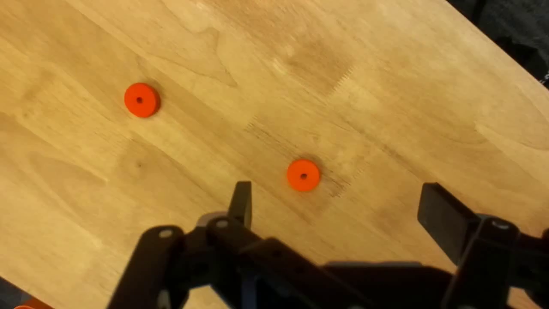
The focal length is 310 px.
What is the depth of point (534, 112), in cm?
32.3
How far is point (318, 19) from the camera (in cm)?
31.5
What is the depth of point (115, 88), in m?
0.349
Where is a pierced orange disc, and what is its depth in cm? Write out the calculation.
Position in the image: (303, 172)
Edge pixels: (287, 175), (320, 175)
Span in pixels = 320 - 287 = 33 px
Physical span ≈ 3.7 cm
Depth = focal length * physical span / span in pixels = 310 * 3.7 / 33 = 34.8 cm
